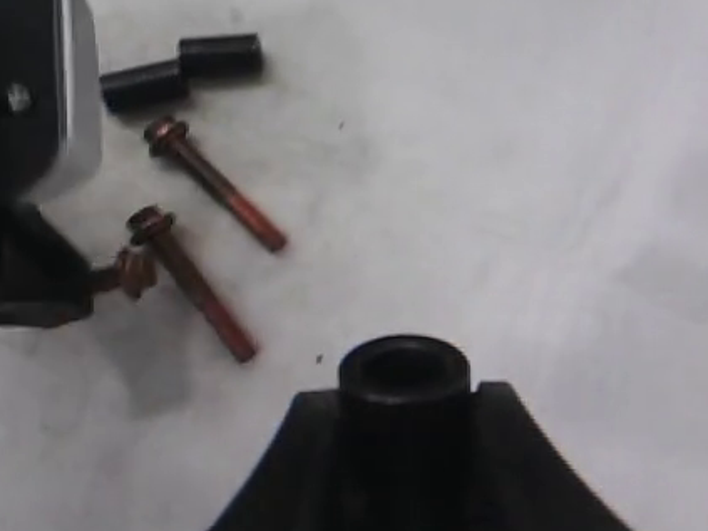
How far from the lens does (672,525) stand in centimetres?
28.7

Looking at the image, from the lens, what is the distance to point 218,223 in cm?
31.7

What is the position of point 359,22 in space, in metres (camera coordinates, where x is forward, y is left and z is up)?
(0.330, -0.002, 0.100)

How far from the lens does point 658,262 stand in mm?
304

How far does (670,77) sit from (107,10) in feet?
0.754

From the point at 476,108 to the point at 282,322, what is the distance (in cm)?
11.3

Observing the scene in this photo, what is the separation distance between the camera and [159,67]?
1.050 feet

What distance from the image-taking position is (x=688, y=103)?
0.315m

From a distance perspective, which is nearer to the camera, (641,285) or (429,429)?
(429,429)

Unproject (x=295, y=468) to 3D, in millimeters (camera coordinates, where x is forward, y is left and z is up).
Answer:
(94, 6, -22)

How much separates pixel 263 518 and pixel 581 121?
264mm

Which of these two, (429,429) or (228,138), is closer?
(429,429)

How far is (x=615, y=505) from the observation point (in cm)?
29.0

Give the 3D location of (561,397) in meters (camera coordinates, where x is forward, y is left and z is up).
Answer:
(0.298, -0.075, -0.047)

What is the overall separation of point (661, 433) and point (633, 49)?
0.149m

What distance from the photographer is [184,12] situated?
1.097 feet

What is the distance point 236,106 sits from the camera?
32.6 centimetres

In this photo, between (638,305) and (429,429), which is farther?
(638,305)

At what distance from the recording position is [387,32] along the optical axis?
1.077 feet

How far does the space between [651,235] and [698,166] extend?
34 millimetres
